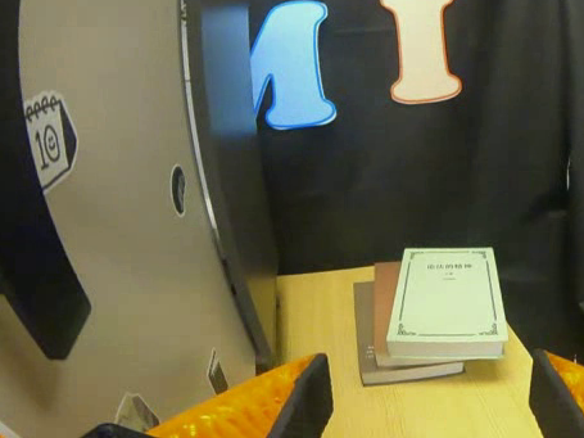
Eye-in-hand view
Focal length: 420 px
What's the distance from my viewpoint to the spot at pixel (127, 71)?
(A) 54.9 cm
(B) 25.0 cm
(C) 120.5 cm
B
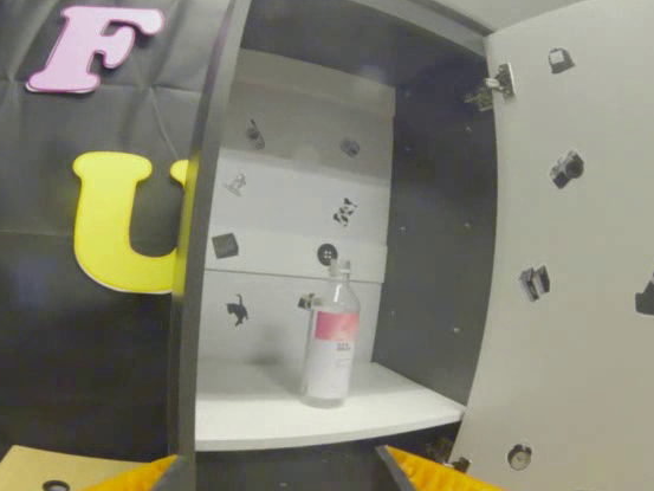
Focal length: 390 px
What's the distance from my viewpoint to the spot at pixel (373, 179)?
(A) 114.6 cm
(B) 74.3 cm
B
